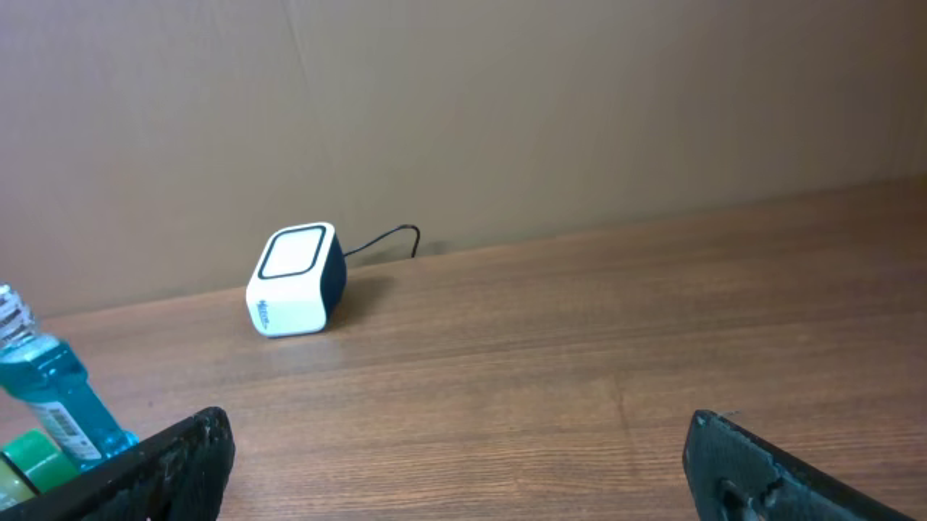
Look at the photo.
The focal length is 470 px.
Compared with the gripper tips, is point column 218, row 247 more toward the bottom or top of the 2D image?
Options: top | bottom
top
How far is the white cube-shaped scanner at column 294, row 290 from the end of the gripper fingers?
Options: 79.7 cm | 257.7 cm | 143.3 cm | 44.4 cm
44.4 cm
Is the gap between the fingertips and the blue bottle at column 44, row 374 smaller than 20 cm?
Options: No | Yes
No
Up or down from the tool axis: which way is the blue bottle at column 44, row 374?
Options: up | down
down
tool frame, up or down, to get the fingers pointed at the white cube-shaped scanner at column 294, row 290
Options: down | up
down
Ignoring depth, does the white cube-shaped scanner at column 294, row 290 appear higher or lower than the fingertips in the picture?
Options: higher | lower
higher
